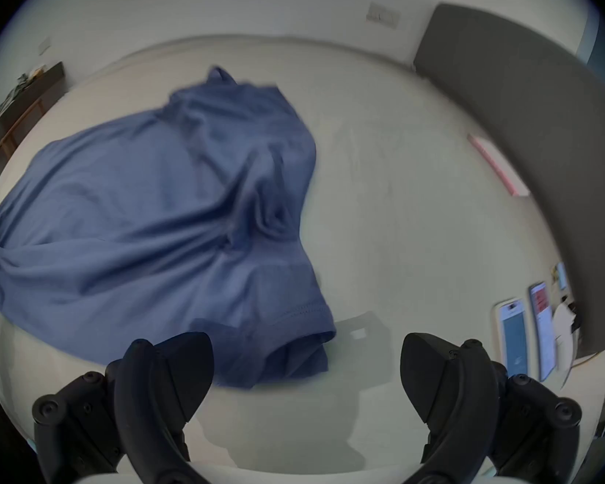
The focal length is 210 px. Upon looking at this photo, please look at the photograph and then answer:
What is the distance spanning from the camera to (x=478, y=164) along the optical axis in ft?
1.067

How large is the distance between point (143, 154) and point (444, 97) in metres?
0.976

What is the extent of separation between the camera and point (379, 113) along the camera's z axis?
1.072 ft

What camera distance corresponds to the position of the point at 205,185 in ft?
0.591

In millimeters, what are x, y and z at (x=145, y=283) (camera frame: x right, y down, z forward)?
(-125, 32, 133)

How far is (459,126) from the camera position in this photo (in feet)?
1.377

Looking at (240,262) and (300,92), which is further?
(300,92)

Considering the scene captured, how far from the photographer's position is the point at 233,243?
15.8 cm

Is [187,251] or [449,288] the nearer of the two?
[187,251]

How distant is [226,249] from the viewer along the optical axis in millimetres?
159

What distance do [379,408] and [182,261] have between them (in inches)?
7.53

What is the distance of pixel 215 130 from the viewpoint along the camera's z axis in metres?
0.203

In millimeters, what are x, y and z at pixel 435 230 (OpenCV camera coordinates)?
(152, -13, 207)

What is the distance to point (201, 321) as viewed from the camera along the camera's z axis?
0.426 ft

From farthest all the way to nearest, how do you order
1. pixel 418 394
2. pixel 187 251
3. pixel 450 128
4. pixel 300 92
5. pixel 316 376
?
pixel 450 128 → pixel 300 92 → pixel 187 251 → pixel 316 376 → pixel 418 394

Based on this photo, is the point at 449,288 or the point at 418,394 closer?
the point at 418,394

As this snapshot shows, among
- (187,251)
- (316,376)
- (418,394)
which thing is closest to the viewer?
(418,394)

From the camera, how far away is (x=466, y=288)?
17.6cm

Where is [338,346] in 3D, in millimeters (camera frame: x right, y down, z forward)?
(26, 77, 139)

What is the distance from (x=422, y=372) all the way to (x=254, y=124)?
11.25 inches

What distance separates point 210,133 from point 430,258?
270 millimetres

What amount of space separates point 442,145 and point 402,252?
0.297 metres

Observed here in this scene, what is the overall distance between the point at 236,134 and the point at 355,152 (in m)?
0.150
